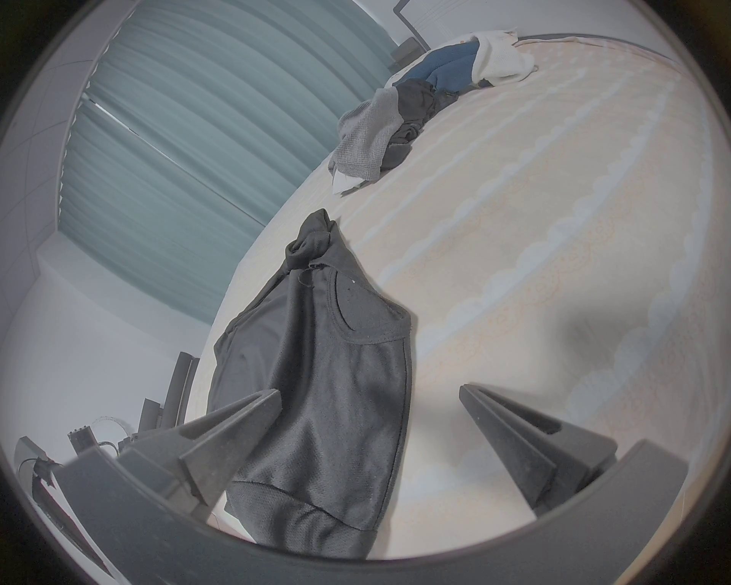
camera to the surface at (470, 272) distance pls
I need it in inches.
The surface at (470, 272) is at a depth of 4.8 inches.
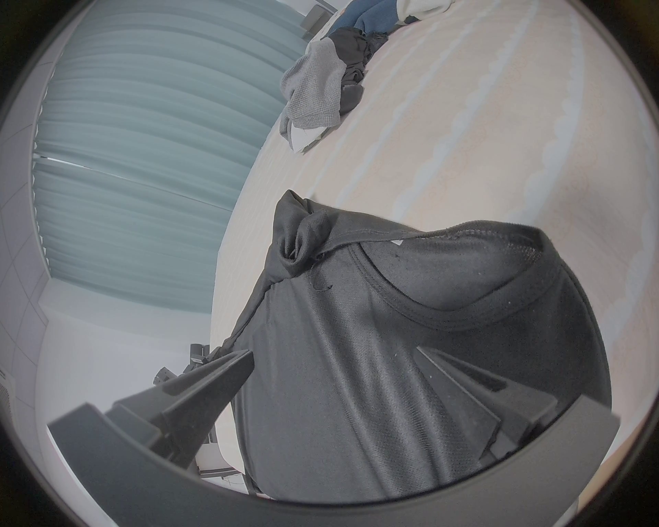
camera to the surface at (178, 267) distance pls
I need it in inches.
The surface at (178, 267) is at a depth of 62.4 inches.
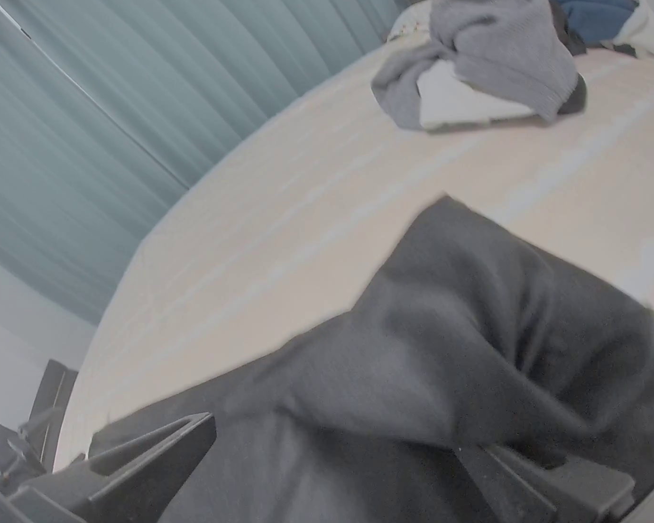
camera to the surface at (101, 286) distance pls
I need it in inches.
The surface at (101, 286) is at a depth of 57.7 inches.
